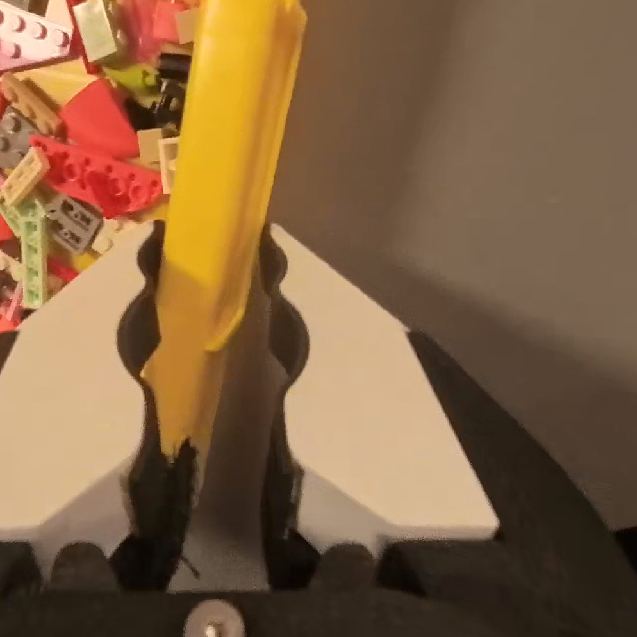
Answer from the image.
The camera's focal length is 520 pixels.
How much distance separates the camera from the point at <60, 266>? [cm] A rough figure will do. ~17 centimetres
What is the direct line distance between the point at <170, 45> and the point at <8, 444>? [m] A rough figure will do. ~0.12 metres
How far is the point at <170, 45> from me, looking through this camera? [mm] ~141 millimetres
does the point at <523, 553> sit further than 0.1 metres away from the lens No
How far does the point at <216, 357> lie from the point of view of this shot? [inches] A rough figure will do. ~5 inches
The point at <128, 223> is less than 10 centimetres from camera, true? No
